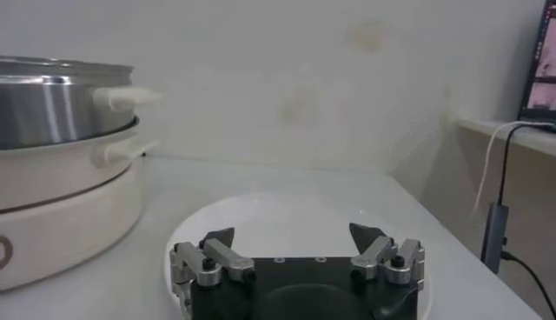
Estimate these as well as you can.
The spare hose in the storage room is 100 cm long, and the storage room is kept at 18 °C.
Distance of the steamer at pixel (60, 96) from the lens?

10.6 inches

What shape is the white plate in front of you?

Round

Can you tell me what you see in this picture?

My black and grey gripper is over a white plate on a white table, with a stacked pot on the left and part of a screen with cables on the right.

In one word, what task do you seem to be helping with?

Cooking

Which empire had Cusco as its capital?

The Inca Empire

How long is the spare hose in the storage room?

100 cm

